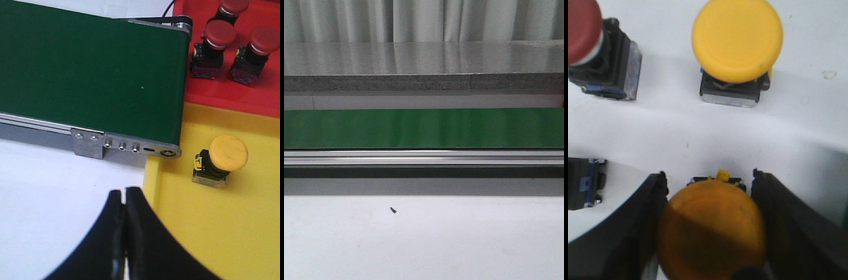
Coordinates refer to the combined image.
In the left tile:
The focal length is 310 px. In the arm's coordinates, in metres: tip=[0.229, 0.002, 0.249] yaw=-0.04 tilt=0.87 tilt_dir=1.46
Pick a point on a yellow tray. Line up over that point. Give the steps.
Yellow tray: pixel (277, 237)
Spot straight below the gripper: (111, 270)
Gap right in the image ~ 0.179 m
Gap up in the image ~ 0.031 m
Image right, in the arm's axes = (cos(yaw), sin(yaw)) = (cos(-0.04), sin(-0.04)) = (0.999, -0.040)
Image up, in the arm's axes = (-sin(yaw), cos(yaw)) = (0.040, 0.999)
Move = gap right * image right + gap up * image up = 0.179 * (0.999, -0.040) + 0.031 * (0.040, 0.999) = (0.180, 0.024) m
Target = tip + move = (0.229, 0.002) + (0.180, 0.024) = (0.409, 0.026) m
Distance to move = sqrt(0.180**2 + 0.024**2) = 0.182 m
Lined up before the move (within 0.02 m)? 0.182 >= 0.02, so no
